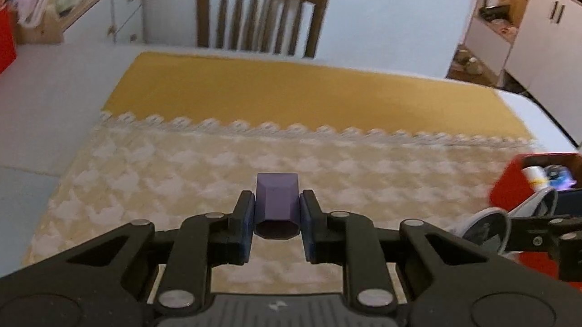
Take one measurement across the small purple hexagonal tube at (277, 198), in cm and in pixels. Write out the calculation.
Physical size ≈ 3.0 cm
Endpoints: (277, 173), (277, 239)
Size in the image = 239 - 173 = 66 px
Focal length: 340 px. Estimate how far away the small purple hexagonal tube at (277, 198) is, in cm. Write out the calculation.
Distance from the camera = focal length · physical size / size in the image = 340 · 3.0 / 66 = 15.5 cm
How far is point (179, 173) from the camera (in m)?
0.329
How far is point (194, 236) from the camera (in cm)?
8.9
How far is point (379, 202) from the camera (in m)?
0.330
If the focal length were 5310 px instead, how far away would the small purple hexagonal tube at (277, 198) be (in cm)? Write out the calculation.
Distance from the camera = focal length · physical size / size in the image = 5310 · 3.0 / 66 = 241.4 cm
